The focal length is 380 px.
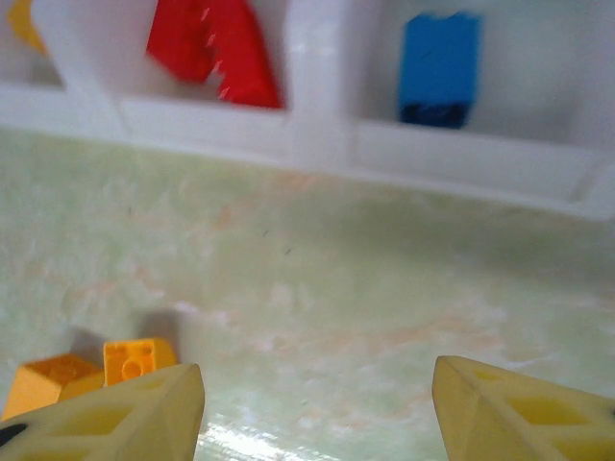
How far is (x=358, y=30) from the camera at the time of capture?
0.149 meters

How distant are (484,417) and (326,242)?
0.138m

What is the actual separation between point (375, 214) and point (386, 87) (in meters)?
0.067

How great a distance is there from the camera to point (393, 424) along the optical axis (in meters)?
0.182

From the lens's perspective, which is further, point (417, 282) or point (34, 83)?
point (34, 83)

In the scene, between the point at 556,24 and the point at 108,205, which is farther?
the point at 108,205

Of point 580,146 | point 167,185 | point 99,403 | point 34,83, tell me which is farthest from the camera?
point 34,83

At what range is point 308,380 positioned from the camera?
0.639 ft

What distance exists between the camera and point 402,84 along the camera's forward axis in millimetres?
163

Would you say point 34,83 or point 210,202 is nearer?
point 210,202

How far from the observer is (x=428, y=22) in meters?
0.164

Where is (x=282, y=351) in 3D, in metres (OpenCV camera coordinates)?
(-0.015, 0.064, 0.200)

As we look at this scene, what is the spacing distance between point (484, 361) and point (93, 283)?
229 millimetres

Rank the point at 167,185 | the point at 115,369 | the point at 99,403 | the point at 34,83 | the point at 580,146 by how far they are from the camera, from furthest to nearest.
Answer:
the point at 34,83 > the point at 167,185 > the point at 115,369 > the point at 580,146 > the point at 99,403

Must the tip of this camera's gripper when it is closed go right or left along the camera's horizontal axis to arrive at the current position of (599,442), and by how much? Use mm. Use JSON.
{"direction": "right", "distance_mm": 43}

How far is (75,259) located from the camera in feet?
0.786

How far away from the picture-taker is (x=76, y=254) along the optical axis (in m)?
0.240

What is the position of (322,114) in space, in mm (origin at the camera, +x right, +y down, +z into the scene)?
(5, -47, 151)

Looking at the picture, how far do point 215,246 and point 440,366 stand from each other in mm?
156

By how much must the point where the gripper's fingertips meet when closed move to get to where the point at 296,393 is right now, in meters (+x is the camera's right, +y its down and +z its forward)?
(-0.009, 0.049, 0.103)

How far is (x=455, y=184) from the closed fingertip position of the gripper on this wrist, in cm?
10.2

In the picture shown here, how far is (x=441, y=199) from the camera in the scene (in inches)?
7.40

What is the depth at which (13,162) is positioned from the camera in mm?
261

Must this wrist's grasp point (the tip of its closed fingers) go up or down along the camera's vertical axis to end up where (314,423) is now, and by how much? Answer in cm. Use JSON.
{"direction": "down", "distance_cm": 6.2}

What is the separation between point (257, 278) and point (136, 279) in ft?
0.257

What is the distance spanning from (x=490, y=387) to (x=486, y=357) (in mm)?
118

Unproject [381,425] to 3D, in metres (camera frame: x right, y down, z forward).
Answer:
(0.035, 0.096, 0.184)
